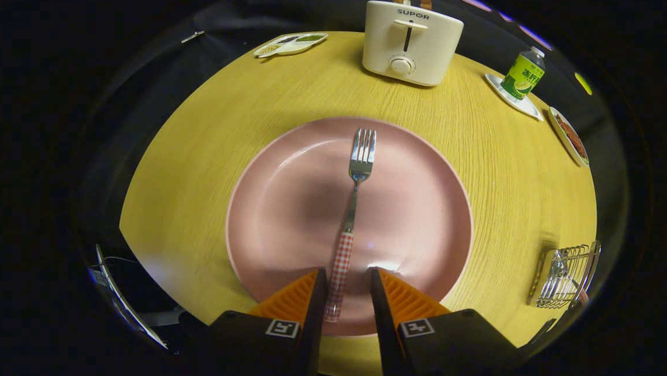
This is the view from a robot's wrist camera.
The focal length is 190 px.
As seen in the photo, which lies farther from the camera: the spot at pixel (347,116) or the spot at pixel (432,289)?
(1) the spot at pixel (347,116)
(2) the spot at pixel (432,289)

(1) the spot at pixel (347,116)

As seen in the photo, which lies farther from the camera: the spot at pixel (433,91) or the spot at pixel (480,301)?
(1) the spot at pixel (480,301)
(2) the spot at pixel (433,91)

(2) the spot at pixel (433,91)

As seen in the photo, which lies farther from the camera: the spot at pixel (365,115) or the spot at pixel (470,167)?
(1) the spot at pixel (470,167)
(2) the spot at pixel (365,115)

(2) the spot at pixel (365,115)

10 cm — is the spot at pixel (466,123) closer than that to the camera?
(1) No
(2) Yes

(1) No

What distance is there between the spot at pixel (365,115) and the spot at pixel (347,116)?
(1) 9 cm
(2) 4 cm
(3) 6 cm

(3) 6 cm

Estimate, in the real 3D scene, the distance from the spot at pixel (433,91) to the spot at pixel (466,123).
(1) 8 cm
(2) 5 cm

(1) 8 cm

